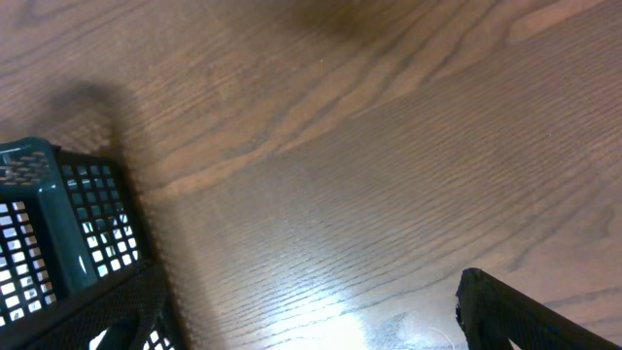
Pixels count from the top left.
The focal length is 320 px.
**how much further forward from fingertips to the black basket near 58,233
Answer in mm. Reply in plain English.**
Still 192 millimeters.

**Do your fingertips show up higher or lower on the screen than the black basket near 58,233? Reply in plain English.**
The fingertips are lower in the picture.

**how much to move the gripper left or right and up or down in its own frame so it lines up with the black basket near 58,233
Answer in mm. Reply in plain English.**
The alignment correction needed for the black basket near 58,233 in gripper coordinates is 257 millimeters to the left and 118 millimeters down.

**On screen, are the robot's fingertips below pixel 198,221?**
Yes.

